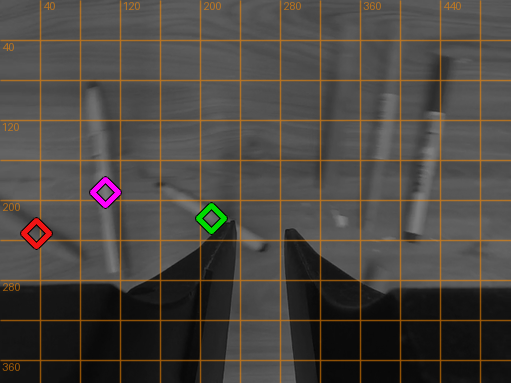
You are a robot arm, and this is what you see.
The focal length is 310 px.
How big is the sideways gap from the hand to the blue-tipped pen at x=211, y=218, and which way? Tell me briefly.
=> 3.3 cm to the left or so.
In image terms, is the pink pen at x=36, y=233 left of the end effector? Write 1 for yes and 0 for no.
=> 1
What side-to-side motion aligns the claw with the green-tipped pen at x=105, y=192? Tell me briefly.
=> From here, 10.2 cm to the left.
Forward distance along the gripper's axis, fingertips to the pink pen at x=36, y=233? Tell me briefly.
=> Close to 2.6 cm.
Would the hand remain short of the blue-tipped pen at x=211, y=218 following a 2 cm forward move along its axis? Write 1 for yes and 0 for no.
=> 1
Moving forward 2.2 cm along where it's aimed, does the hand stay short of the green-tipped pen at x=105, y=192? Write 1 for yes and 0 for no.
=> 1
